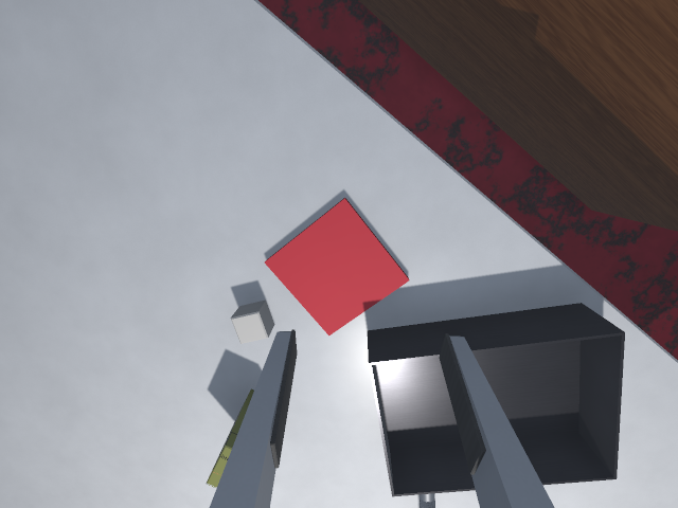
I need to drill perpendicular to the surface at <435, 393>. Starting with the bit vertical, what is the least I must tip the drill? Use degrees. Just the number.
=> 0
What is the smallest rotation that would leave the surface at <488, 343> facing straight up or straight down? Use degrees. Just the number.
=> 88
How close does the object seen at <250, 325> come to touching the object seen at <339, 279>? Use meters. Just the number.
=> 0.025
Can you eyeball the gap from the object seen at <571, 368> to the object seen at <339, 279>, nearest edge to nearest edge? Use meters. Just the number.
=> 0.019
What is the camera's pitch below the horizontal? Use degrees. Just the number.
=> 73
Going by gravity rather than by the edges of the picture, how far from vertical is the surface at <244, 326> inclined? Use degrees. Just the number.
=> 90
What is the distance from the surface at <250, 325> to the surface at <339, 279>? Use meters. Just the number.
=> 0.084
